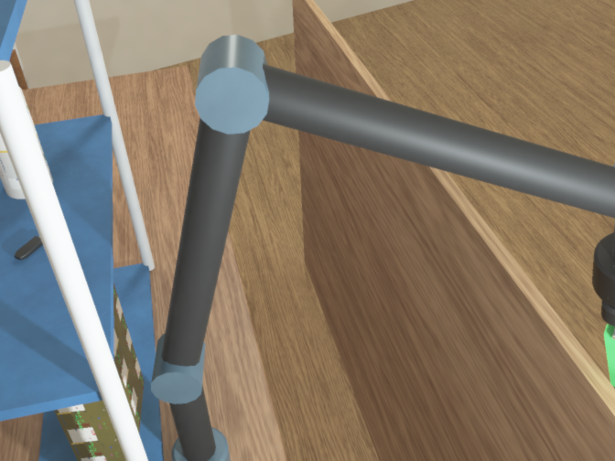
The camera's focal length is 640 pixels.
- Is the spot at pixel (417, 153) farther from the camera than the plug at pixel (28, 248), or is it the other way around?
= plug at pixel (28, 248)
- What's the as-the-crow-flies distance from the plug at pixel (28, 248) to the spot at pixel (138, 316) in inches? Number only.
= 14.0
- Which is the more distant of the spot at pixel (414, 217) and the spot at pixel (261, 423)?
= spot at pixel (414, 217)
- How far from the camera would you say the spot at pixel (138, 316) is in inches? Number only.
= 40.2
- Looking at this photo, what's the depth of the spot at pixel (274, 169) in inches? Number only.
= 114.0
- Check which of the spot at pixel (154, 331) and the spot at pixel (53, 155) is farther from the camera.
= spot at pixel (154, 331)
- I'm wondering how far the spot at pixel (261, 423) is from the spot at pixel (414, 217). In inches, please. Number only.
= 18.0
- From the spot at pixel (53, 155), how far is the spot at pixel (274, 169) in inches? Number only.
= 81.3
